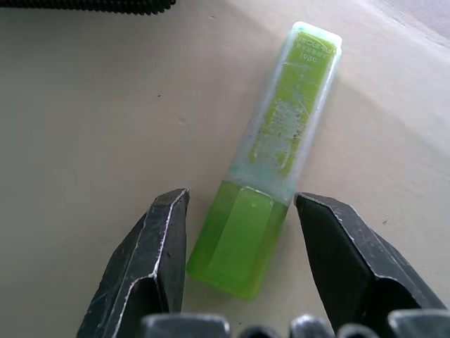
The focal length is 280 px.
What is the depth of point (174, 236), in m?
0.072
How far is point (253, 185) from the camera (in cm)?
9.3
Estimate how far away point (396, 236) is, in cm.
11.1
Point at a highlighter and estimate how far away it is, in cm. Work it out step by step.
Location: (271, 163)
Opposite edges: (241, 147), (300, 172)
Apparent size = sqrt((300 - 241)^2 + (172 - 147)^2) = 64 px
Real size: about 2.3 cm
Depth = focal length * real size / apparent size = 280 * 2.3 / 64 = 10.1 cm
